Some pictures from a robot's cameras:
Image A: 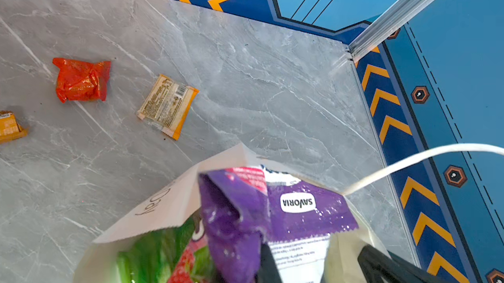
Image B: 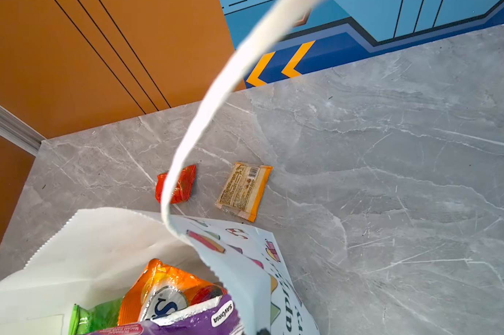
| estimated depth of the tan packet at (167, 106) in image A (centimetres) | 47 |
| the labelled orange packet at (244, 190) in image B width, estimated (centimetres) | 7 |
